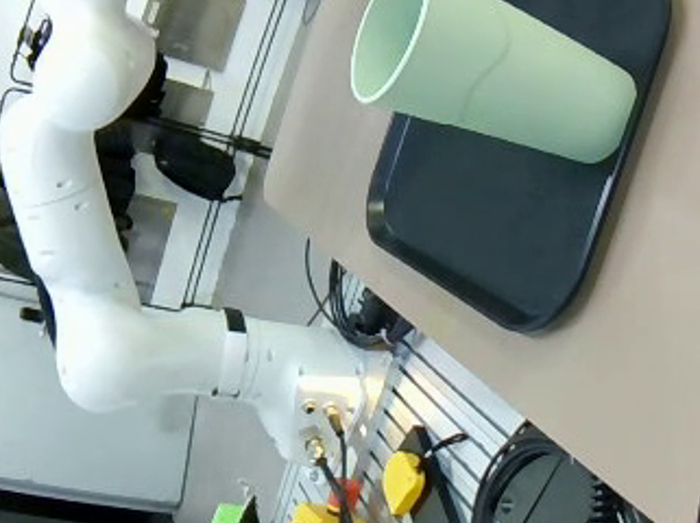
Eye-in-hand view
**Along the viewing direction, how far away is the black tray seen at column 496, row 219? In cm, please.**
It's 58 centimeters away.

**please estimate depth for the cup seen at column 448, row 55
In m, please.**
Close to 0.39 meters.

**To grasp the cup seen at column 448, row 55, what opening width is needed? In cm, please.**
The cup seen at column 448, row 55: about 7 centimeters.

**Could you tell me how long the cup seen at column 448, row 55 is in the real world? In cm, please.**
It comes to about 17 centimeters.

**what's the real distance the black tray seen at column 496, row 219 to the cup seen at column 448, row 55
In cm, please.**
It's about 20 centimeters.

